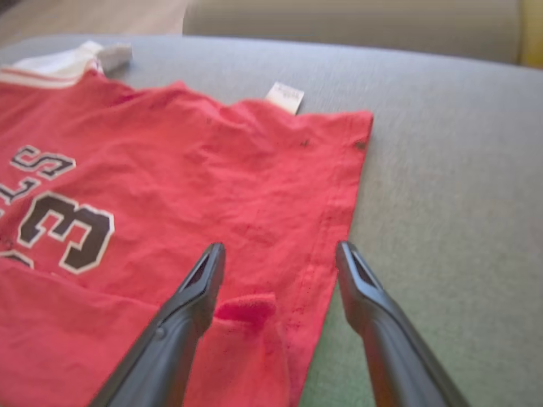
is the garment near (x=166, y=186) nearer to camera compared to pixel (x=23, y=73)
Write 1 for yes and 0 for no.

1

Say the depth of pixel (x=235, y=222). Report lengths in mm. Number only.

163

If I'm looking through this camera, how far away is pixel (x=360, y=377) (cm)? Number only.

12.2

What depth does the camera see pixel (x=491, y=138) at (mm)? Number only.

194

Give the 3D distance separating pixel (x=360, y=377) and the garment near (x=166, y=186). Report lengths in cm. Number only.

15.7

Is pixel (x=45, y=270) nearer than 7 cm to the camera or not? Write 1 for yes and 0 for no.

0

